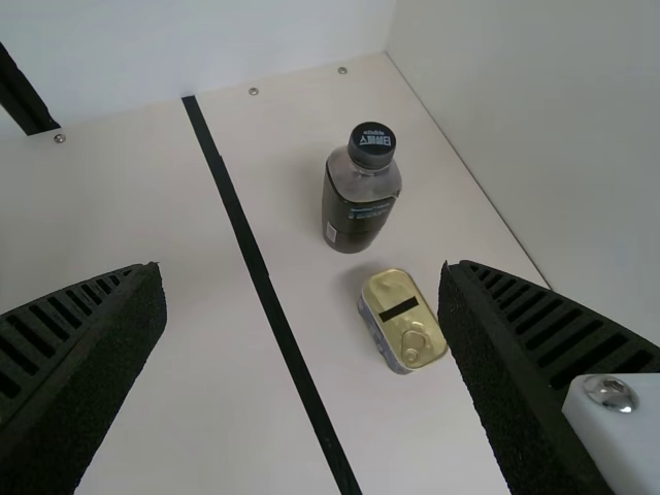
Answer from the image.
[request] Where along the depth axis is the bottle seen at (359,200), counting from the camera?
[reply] About 14.5 inches.
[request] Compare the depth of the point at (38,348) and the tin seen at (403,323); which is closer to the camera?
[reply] The point at (38,348).
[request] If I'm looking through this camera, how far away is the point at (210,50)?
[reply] About 20.3 inches.
